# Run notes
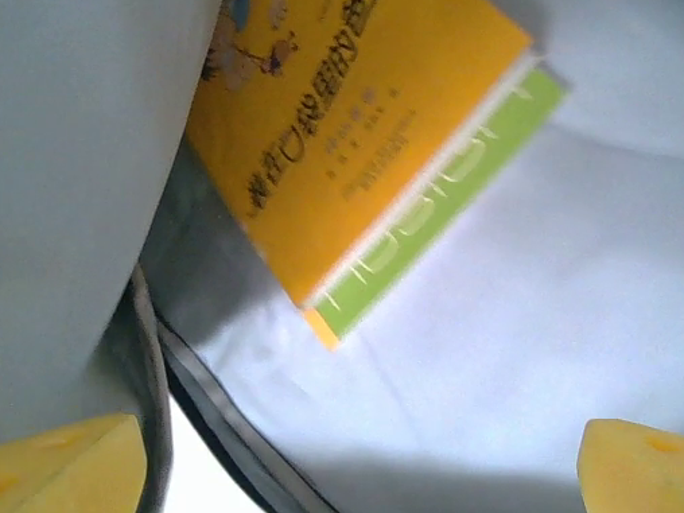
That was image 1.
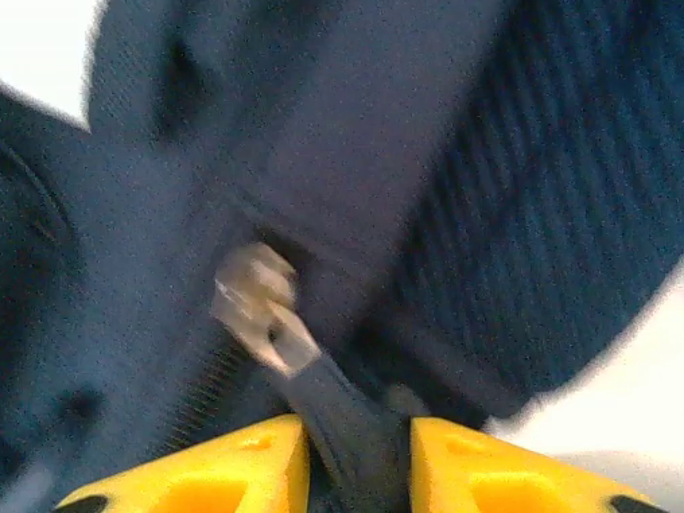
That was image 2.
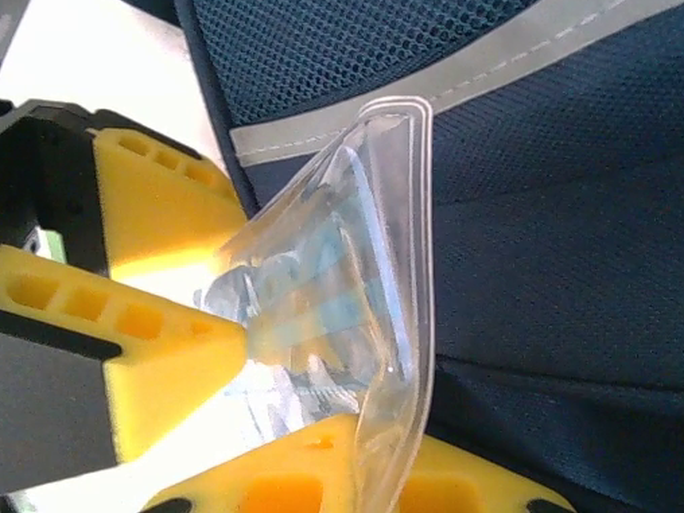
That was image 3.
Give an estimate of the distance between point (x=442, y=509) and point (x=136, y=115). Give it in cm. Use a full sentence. The actual distance between point (x=442, y=509) and point (x=136, y=115) is close to 26.4 centimeters.
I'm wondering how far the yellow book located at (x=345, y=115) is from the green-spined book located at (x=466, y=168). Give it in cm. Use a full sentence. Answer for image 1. The 3D distance between the green-spined book located at (x=466, y=168) and the yellow book located at (x=345, y=115) comes to 5.5 centimeters.
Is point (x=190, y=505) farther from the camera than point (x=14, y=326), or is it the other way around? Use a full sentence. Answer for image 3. Of the pair point (x=190, y=505) and point (x=14, y=326), the one farther out is point (x=14, y=326).
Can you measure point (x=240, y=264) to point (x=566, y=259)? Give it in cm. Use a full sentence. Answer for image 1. From point (x=240, y=264) to point (x=566, y=259) it is 15.9 centimeters.
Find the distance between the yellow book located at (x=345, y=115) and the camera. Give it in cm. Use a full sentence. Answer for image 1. The estimated depth of the yellow book located at (x=345, y=115) from the camera is 21.6 centimeters.
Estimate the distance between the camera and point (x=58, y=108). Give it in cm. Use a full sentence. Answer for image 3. The camera's distance to point (x=58, y=108) comes out to 18.1 centimeters.
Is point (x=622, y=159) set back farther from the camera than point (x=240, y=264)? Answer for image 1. No.
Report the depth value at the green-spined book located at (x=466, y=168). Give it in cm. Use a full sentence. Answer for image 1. The photo places the green-spined book located at (x=466, y=168) at a depth of 19.8 centimeters.
